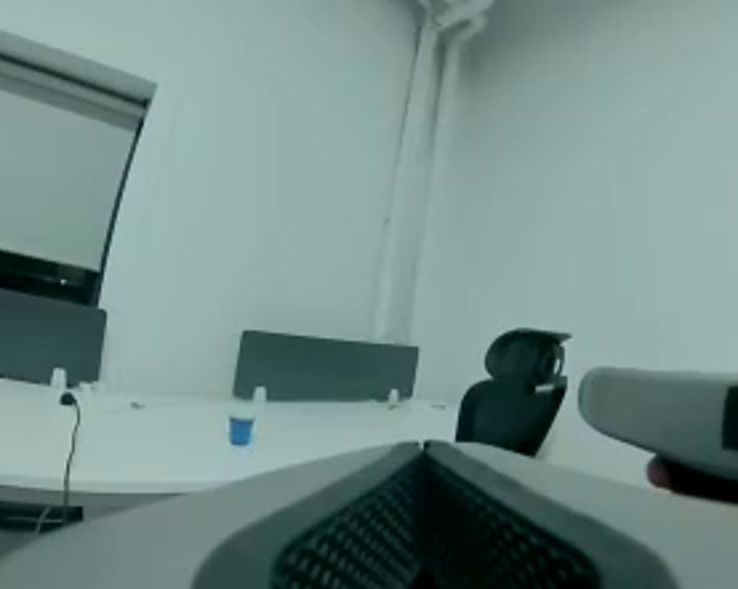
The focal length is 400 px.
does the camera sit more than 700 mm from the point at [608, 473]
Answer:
Yes.
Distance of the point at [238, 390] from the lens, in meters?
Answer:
1.366
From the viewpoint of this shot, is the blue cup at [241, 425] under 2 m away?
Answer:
Yes.
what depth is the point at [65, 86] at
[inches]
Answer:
46.2
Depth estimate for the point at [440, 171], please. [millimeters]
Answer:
1936
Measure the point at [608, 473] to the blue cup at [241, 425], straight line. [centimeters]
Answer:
124.7
